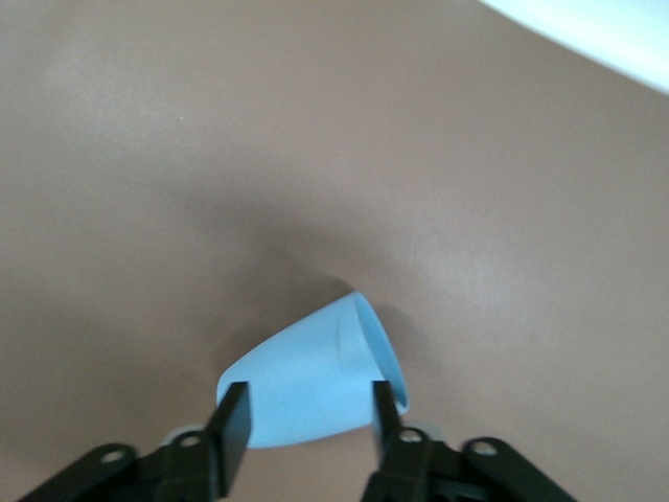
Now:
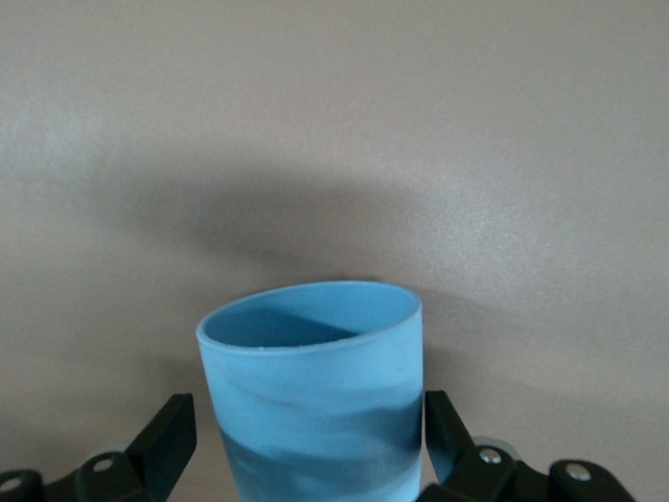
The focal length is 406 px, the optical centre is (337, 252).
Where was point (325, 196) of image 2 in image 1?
[402, 264]
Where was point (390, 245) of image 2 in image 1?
[435, 304]
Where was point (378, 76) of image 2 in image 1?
[452, 201]
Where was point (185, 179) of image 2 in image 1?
[318, 233]
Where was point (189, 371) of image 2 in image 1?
hidden
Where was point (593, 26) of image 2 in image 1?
[586, 203]
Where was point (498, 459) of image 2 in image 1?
on the gripper
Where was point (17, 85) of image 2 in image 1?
[230, 152]
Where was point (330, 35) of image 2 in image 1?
[429, 169]
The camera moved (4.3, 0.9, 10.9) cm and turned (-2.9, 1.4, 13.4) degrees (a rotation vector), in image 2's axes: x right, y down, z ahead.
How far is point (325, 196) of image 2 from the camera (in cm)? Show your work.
Same point in image 1: (402, 264)
Lens distortion: small
Without the rotation = (402, 264) rotated by (2.9, -1.4, -13.4) degrees = (391, 229)
Shift in x = 391 - 325 = 66 px
Pixels from centre = 391 - 337 = 54 px
Depth = (focal length * move right - pixels from centre * move ahead) / shift = (406 * 4.3 - 54 * 10.9) / 66 = (1745.8 - 588.6) / 66 = 1157.2 / 66 = 17.5 cm
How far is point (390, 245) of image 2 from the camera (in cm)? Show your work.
Same point in image 1: (435, 304)
Lens distortion: small
Without the rotation = (435, 304) rotated by (2.9, -1.4, -13.4) degrees = (431, 260)
Shift in x = 431 - 390 = 41 px
Pixels from centre = 431 - 337 = 94 px
Depth = (focal length * move right - pixels from centre * move ahead) / shift = (406 * 4.3 - 94 * 10.9) / 41 = (1745.8 - 1024.6) / 41 = 721.2 / 41 = 17.6 cm
